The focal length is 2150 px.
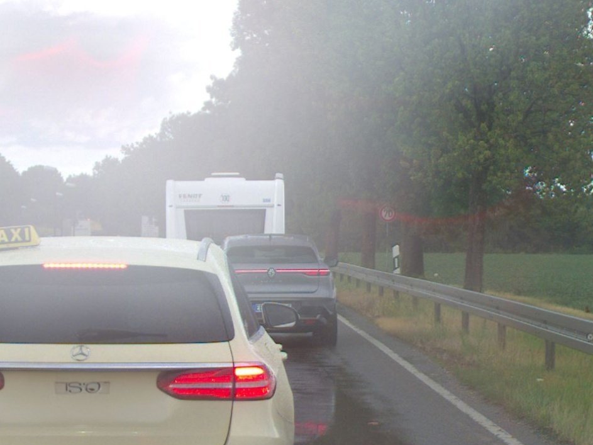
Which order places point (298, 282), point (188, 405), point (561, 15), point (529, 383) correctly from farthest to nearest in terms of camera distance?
point (561, 15) → point (298, 282) → point (529, 383) → point (188, 405)

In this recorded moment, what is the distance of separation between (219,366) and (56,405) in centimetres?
69

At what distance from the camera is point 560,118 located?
57.7 m

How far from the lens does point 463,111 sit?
59081 millimetres

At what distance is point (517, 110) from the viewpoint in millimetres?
53712

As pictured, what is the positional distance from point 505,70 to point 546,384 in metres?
33.6

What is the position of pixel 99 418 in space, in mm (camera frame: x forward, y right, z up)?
(8886, -816, -805)

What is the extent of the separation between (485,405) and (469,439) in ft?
10.8

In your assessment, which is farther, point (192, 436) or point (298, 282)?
point (298, 282)

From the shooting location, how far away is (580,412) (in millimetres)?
16747

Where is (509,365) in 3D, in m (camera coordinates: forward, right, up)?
(23.74, 2.35, -1.56)

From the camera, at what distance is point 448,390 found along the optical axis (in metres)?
20.8

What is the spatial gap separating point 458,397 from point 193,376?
37.3 feet

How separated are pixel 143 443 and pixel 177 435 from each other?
0.14 metres

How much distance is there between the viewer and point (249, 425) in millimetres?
8901

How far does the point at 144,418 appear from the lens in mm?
8866

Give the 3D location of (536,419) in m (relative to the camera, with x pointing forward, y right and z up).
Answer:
(17.33, 1.94, -1.58)

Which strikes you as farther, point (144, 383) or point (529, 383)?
point (529, 383)

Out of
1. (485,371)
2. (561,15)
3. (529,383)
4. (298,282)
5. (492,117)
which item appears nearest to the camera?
(529,383)

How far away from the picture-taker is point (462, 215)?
232ft

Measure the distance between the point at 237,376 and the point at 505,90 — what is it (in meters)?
48.8

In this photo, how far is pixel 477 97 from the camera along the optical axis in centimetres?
5239

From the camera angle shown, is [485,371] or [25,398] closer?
[25,398]
